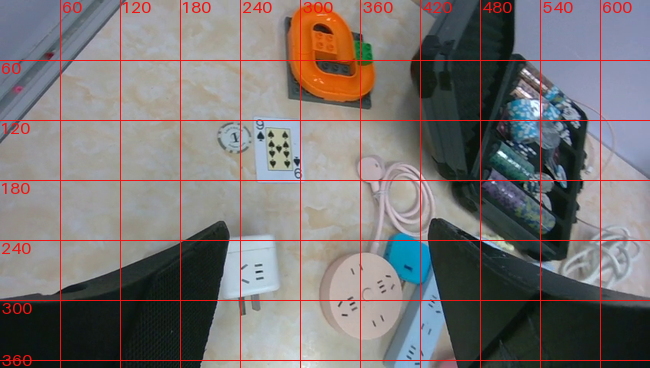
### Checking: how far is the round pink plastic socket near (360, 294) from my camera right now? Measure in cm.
39.5 centimetres

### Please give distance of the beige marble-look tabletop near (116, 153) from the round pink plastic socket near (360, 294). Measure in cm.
31.6 centimetres

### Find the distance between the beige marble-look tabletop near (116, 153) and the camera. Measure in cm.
35.3 centimetres

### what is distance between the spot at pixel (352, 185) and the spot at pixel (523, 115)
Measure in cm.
32.2 centimetres

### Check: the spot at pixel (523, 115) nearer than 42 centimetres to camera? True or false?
false

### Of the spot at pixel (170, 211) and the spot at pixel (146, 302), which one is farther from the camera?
the spot at pixel (170, 211)

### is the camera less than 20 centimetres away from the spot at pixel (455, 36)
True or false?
false

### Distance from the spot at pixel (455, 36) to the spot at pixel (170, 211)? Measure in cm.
36.2 centimetres

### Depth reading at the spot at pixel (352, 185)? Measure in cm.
46.2 centimetres

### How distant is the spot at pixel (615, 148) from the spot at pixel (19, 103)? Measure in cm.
110.4 centimetres

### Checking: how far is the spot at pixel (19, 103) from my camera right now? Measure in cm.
33.6 centimetres

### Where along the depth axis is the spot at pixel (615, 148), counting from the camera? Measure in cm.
79.0 centimetres

